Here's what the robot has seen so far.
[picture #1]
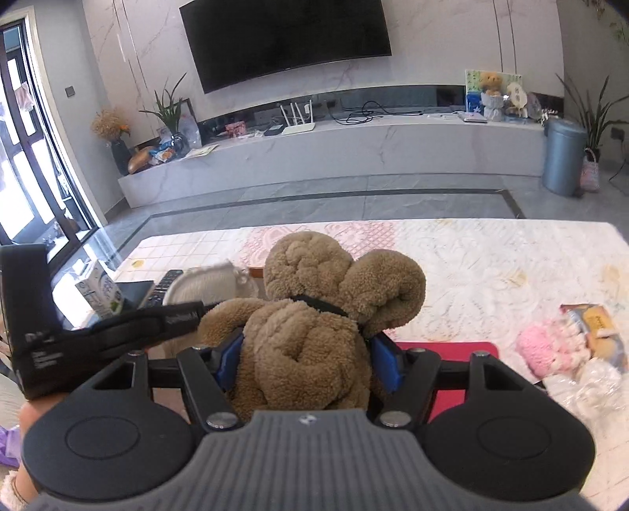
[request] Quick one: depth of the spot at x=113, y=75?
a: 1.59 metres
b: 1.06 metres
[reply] a
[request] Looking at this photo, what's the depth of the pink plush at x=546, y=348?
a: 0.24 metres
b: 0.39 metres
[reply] a
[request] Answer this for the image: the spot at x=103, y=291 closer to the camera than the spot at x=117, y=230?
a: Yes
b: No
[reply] a
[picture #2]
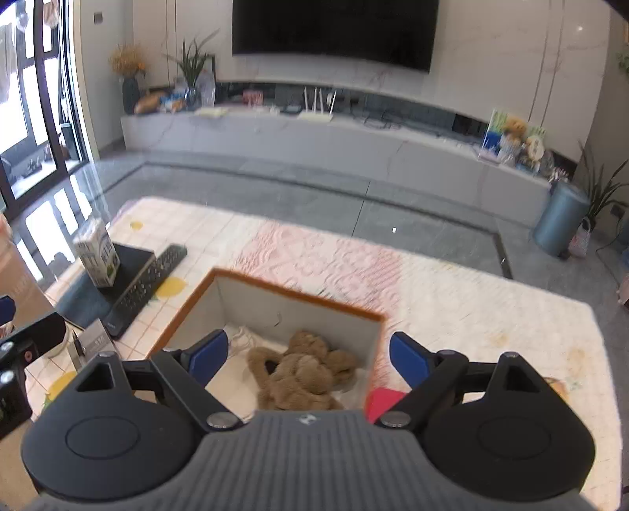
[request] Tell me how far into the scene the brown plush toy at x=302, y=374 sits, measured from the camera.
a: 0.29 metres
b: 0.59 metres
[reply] a
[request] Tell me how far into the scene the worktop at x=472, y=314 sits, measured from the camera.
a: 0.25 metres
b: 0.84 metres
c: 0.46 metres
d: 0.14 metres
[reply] c
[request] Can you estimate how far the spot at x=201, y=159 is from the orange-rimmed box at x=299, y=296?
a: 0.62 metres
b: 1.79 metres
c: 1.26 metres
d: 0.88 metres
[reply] b
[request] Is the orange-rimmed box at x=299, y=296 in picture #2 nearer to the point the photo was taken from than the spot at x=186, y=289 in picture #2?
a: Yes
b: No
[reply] a
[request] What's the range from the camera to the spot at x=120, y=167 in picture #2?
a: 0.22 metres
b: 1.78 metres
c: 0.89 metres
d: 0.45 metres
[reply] b
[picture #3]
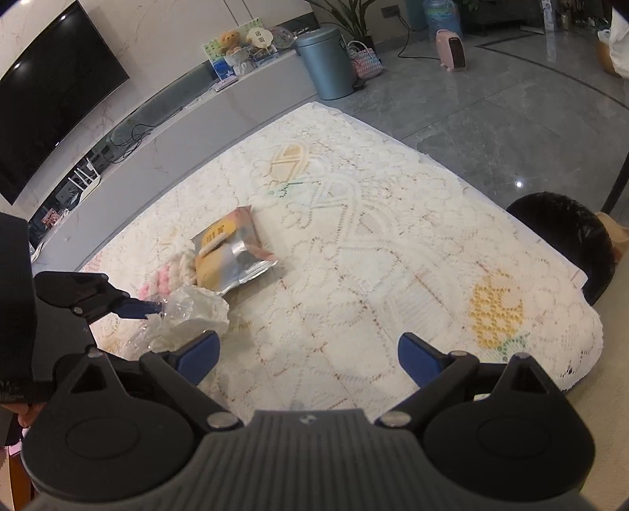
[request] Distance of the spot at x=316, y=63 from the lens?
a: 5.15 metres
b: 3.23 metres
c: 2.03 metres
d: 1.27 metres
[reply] d
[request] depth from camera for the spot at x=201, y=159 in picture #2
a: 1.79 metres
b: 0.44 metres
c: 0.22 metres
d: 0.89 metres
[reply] a
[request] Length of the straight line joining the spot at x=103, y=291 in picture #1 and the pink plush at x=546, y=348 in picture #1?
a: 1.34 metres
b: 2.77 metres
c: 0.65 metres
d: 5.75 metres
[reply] c
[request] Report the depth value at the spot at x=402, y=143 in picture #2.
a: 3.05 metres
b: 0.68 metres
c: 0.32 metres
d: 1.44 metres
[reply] d
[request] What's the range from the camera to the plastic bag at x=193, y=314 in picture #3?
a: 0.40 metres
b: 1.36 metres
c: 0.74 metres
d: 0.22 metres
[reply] d
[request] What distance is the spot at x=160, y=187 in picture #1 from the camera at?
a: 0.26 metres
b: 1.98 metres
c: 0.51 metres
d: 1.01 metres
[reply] b
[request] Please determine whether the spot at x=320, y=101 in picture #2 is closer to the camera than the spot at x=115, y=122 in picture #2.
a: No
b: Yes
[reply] b
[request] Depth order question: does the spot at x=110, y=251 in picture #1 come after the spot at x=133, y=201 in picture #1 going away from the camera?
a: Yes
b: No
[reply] b
